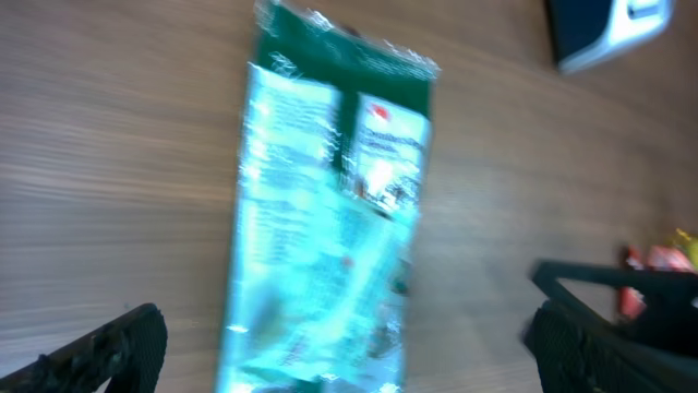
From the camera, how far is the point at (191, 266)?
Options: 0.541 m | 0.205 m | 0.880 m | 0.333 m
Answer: 0.205 m
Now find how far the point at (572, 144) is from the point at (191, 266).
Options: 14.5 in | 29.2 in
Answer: 14.5 in
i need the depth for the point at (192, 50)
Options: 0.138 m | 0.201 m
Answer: 0.201 m
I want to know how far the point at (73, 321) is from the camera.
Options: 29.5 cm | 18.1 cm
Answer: 18.1 cm
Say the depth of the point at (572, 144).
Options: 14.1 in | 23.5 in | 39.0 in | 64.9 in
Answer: 14.1 in
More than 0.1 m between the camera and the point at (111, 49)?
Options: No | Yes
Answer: Yes
